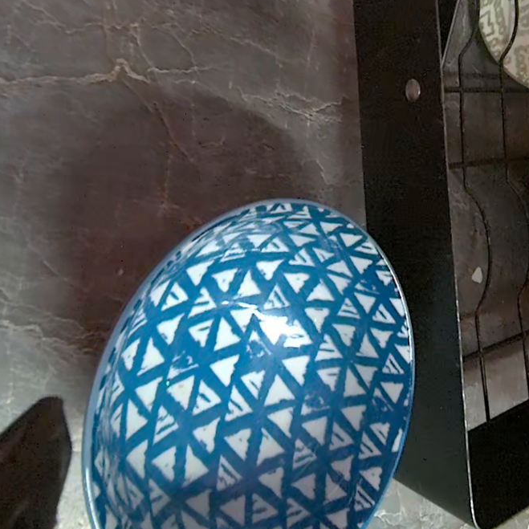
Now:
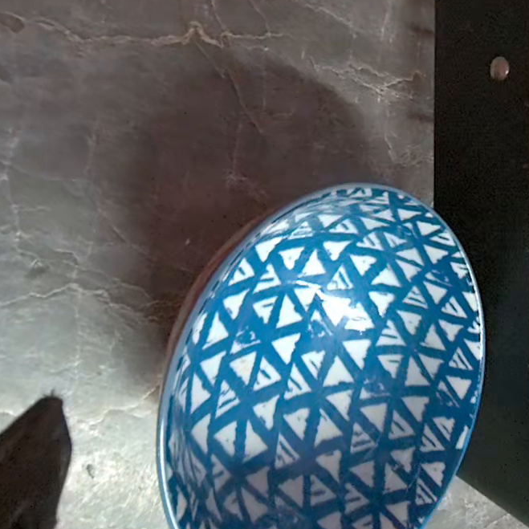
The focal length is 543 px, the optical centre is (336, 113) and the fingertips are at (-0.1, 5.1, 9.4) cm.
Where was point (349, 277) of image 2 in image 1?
[285, 295]
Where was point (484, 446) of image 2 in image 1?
[418, 446]
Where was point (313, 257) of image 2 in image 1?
[247, 278]
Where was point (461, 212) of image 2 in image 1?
[390, 225]
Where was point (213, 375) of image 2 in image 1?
[149, 401]
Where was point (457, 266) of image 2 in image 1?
[382, 274]
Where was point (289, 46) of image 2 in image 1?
[216, 78]
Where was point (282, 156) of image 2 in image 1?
[214, 184]
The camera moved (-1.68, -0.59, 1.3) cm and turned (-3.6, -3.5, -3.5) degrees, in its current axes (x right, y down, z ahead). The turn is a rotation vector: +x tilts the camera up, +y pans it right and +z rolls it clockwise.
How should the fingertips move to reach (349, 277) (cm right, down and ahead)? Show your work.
Same point in image 1: (285, 295)
Lens distortion: small
Without the rotation = (285, 295) rotated by (3.6, 3.5, 3.5) degrees = (309, 255)
Parallax in x = 309 − 349 = -40 px
Pixels from centre = 309 − 336 = -27 px
Depth = (focal length × move right − pixels from centre × move ahead) / parallax = (543 × (-1.68) − (-27) × 1.3) / (-40) = (-912.24 − (-35.1)) / (-40) = -877.14 / (-40) = 21.9 cm
Right of the camera ≈ 0.5 cm
Down from the camera ≈ 6.2 cm
Offset = (right, down, depth) − fingertips = (0.5, 6.2, 21.9) − (-0.1, 5.1, 9.4) = (0.6, 1.1, 12.5) cm
Between the fingers? no
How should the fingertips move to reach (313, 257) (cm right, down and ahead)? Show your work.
Same point in image 1: (247, 278)
Lens distortion: small
Without the rotation = (247, 278) rotated by (3.6, 3.5, 3.5) degrees = (273, 236)
Parallax in x = 273 − 313 = -40 px
Pixels from centre = 273 − 336 = -63 px
Depth = (focal length × move right − pixels from centre × move ahead) / parallax = (543 × (-1.68) − (-63) × 1.3) / (-40) = (-912.24 − (-81.9)) / (-40) = -830.34 / (-40) = 20.8 cm
Right of the camera ≈ -0.9 cm
Down from the camera ≈ 5.1 cm
Offset = (right, down, depth) − fingertips = (-0.9, 5.1, 20.8) − (-0.1, 5.1, 9.4) = (-0.8, 0.0, 11.4) cm
Between the fingers? no
